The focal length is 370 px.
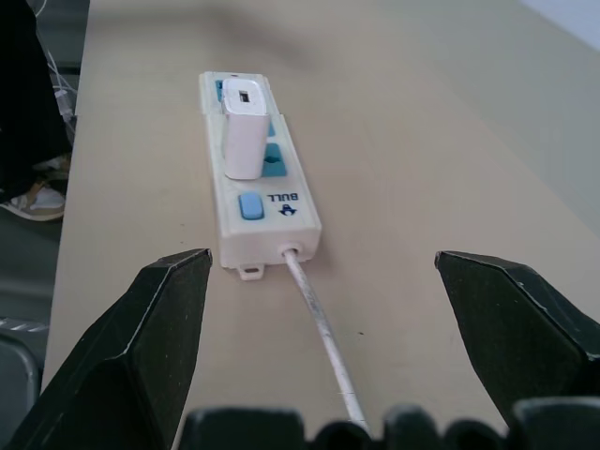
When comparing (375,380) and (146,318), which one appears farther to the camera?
(375,380)

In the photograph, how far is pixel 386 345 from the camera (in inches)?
8.25

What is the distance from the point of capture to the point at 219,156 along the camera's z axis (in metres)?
0.240

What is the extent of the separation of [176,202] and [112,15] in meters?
0.299

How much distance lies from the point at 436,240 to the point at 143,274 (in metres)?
0.244

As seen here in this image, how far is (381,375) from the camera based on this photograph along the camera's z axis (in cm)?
19.7

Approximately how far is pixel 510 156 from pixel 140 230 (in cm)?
36.4

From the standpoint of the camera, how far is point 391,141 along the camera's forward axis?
353 millimetres

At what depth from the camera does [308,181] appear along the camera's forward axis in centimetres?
29.0

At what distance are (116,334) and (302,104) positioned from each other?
13.12 inches

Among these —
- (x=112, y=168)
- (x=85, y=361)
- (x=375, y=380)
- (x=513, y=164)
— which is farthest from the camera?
(x=513, y=164)

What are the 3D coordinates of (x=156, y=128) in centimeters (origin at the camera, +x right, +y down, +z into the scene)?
(-11.2, -7.7, 29.7)

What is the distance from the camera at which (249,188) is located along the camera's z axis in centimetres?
22.5

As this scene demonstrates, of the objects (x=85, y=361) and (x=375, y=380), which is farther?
(x=375, y=380)

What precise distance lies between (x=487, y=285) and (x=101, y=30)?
448 millimetres

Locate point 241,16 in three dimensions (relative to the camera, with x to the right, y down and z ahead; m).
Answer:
(-0.070, -0.270, 0.474)

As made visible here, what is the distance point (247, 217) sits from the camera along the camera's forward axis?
0.683 ft

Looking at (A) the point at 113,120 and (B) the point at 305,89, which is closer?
(A) the point at 113,120

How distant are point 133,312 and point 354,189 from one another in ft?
0.809

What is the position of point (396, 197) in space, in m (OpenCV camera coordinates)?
(0.081, -0.022, 0.299)

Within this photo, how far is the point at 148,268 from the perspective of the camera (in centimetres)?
7.5

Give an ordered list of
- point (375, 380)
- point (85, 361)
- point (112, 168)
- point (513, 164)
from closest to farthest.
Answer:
point (85, 361), point (375, 380), point (112, 168), point (513, 164)

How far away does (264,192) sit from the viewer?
0.226m
